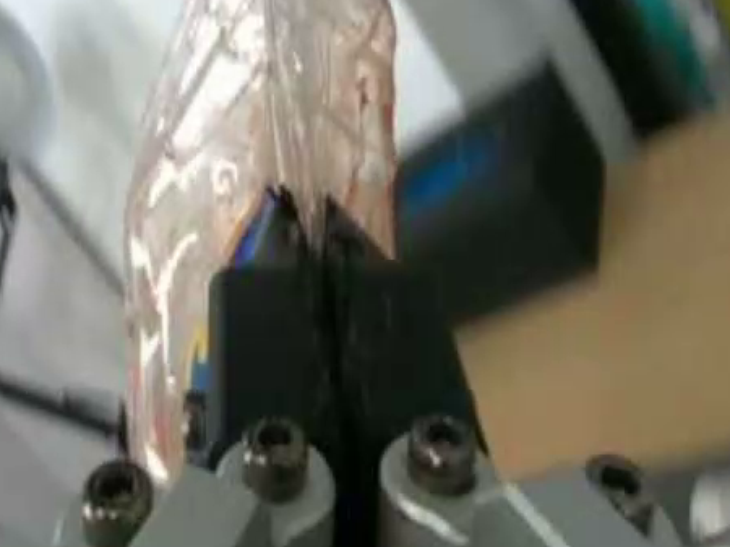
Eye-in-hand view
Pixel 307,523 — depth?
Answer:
9.0 centimetres
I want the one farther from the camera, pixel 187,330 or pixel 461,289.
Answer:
Pixel 461,289
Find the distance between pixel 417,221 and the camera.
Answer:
69.6 centimetres
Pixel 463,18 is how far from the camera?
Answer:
78.1 centimetres
